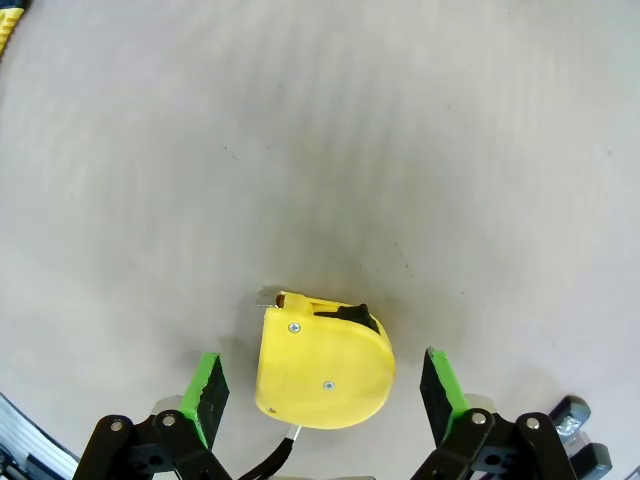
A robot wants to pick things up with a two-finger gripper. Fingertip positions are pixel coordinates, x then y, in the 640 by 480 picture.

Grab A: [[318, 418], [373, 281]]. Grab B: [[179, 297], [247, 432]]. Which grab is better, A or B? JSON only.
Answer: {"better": "A", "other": "misses"}

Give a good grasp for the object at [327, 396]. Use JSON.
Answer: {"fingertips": [[237, 341], [408, 365]]}

